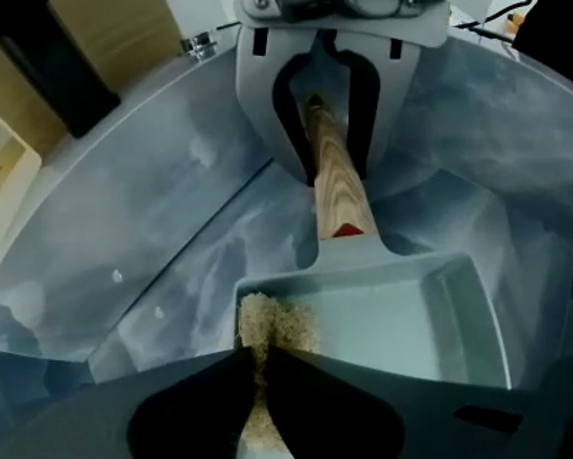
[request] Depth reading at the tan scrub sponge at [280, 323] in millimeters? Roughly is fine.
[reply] 118
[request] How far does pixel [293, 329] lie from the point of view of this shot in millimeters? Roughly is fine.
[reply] 119
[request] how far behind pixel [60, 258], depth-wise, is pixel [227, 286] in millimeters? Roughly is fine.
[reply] 75
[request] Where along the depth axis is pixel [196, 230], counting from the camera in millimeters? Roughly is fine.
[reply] 209
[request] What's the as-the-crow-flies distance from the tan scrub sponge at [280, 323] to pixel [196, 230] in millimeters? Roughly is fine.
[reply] 139
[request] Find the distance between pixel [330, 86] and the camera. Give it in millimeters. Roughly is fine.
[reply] 206
